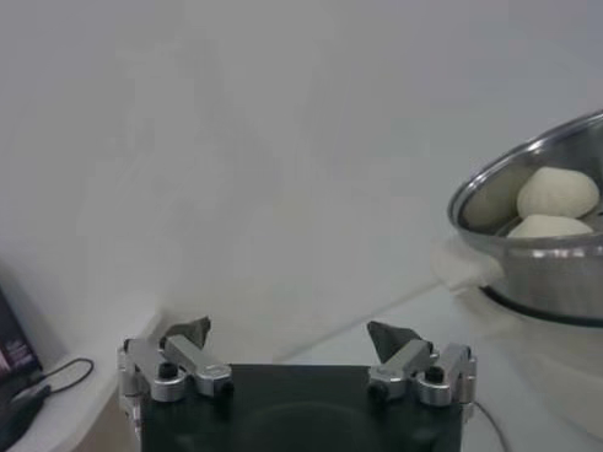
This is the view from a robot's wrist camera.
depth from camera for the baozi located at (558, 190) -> 45.1 cm
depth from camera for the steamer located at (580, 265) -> 29.3 cm
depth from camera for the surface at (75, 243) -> 71.8 cm
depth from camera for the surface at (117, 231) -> 71.4 cm
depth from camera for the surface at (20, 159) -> 68.5 cm
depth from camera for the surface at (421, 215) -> 71.2 cm
